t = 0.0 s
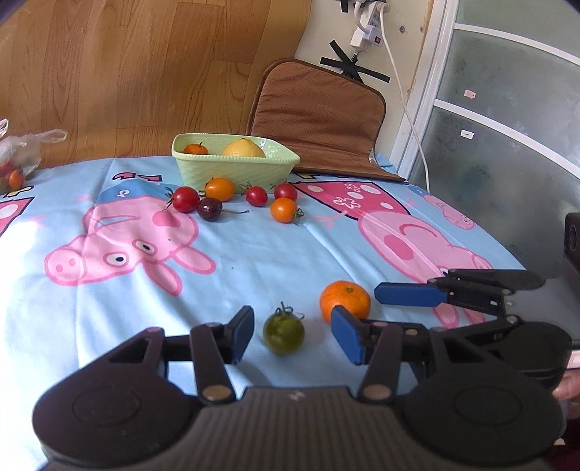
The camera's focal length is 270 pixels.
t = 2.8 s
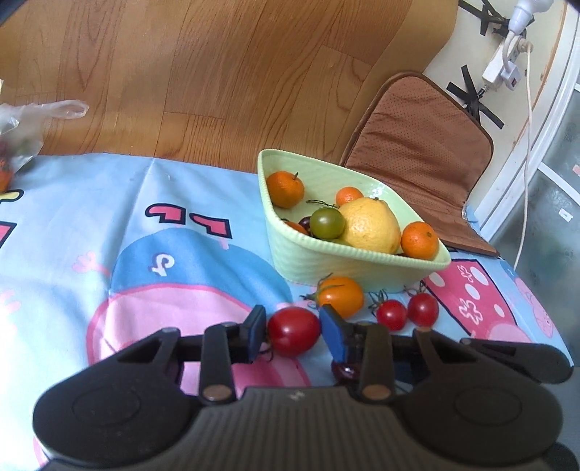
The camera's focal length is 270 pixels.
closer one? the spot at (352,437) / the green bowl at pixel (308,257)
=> The spot at (352,437)
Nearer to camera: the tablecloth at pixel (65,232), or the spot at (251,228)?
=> The tablecloth at pixel (65,232)
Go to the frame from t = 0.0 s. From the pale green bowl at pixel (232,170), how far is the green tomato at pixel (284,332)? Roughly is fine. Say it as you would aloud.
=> Twenty-three centimetres
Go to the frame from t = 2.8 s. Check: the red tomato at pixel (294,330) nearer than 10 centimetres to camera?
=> No
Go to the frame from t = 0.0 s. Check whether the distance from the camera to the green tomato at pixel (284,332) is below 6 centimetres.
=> No
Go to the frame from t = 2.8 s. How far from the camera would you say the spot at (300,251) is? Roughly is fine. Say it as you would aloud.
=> Seventeen centimetres
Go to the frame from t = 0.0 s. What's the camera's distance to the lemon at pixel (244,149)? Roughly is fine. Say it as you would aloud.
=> Thirty-four centimetres
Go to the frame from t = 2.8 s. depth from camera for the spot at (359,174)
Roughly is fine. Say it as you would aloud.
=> Thirty-two centimetres
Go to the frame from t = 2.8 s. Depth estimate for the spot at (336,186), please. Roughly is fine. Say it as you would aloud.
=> Thirty-two centimetres
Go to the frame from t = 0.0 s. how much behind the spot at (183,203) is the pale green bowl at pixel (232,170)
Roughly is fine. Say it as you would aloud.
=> Five centimetres
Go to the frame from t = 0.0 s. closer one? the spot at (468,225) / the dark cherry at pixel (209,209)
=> The dark cherry at pixel (209,209)
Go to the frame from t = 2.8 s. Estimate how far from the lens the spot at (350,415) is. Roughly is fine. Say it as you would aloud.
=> Five centimetres
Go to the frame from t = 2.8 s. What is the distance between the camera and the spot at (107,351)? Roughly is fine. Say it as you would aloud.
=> Eleven centimetres
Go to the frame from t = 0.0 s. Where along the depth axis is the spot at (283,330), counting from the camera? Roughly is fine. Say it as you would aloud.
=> Fifteen centimetres
